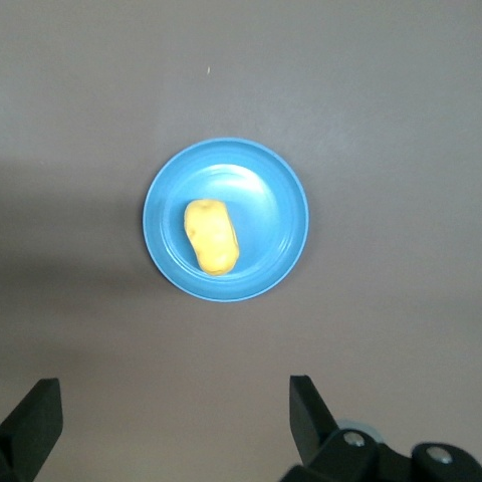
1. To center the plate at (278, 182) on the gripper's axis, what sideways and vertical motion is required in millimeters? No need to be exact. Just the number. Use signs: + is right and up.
104, 96
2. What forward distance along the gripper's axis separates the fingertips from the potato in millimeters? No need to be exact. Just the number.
278
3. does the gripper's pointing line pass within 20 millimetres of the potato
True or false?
False
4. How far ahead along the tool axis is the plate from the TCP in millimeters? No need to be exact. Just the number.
303
